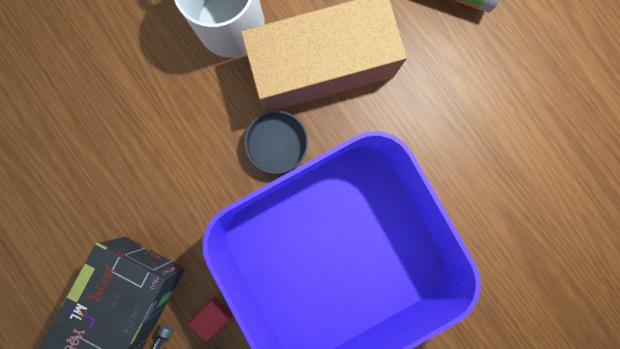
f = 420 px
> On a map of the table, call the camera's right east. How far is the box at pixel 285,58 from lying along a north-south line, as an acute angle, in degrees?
76
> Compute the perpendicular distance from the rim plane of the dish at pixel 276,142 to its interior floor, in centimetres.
1.7
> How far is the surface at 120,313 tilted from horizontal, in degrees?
0
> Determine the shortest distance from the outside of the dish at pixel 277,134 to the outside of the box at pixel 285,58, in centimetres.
0.4
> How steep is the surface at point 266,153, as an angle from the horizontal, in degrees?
0
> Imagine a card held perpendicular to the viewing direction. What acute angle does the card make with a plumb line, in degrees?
87
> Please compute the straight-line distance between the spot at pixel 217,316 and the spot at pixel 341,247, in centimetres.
16.5
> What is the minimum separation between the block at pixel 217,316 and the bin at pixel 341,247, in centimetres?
2.9
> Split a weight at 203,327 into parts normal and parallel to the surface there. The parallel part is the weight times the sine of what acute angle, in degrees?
0
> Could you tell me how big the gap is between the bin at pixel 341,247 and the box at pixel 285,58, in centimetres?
6.7
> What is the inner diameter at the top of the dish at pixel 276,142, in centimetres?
7.0
